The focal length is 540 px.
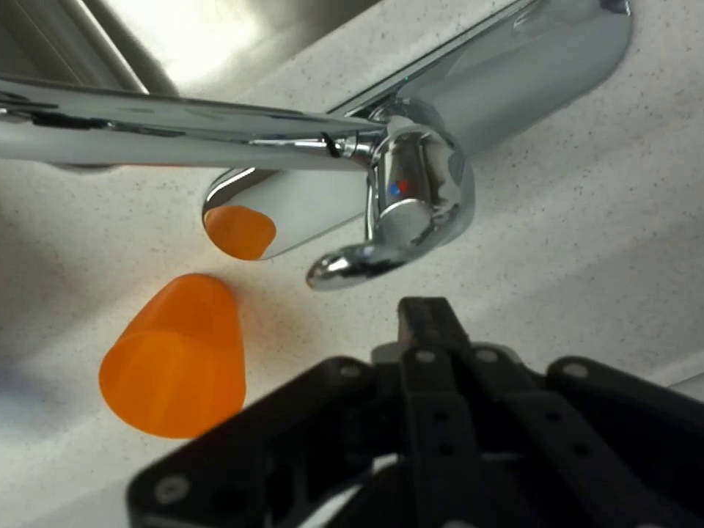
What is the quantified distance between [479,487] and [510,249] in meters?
0.287

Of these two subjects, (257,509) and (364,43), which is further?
(364,43)

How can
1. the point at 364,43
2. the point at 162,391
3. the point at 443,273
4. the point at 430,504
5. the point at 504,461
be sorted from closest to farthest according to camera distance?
1. the point at 430,504
2. the point at 504,461
3. the point at 364,43
4. the point at 162,391
5. the point at 443,273

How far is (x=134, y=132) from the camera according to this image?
0.184 m

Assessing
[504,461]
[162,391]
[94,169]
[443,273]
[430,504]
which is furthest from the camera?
[443,273]

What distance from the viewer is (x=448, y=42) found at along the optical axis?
0.286 metres

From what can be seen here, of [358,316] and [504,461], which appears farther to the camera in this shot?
[358,316]

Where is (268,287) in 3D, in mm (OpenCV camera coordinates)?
(-55, 15, 351)

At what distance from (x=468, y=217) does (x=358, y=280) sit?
0.308 ft

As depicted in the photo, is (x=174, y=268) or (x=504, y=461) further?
(x=174, y=268)

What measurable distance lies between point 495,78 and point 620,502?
248mm

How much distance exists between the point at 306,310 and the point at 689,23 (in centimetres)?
27.0

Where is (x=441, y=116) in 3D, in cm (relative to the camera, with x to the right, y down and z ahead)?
(4.7, -7.8, 28.8)

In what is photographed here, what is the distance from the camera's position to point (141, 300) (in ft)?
1.144

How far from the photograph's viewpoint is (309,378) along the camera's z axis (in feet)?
0.385

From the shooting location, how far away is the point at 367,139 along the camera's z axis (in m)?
0.255

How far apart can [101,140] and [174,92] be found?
126 millimetres

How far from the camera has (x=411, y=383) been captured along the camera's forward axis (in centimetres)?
11.6

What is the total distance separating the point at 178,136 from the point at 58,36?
0.471 ft

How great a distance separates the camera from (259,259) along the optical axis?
1.100ft

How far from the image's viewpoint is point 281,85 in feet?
0.955

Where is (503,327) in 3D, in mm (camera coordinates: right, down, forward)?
(105, 44, 380)

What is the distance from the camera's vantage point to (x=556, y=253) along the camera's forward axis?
13.96 inches
